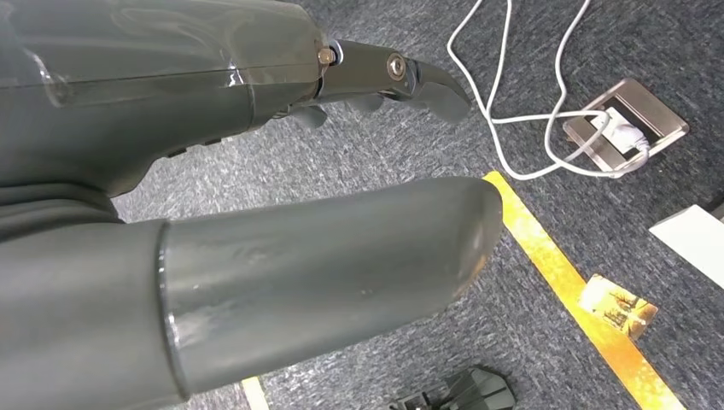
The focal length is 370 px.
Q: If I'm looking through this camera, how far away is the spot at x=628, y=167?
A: Roughly 0.52 m from the viewpoint.
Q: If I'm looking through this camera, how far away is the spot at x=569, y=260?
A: Roughly 0.55 m from the viewpoint.
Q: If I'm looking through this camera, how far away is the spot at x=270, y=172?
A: Roughly 0.85 m from the viewpoint.
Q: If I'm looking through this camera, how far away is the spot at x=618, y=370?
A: Roughly 0.50 m from the viewpoint.
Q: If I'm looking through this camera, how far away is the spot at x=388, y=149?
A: Roughly 0.72 m from the viewpoint.
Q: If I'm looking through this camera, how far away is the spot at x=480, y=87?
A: Roughly 0.65 m from the viewpoint.
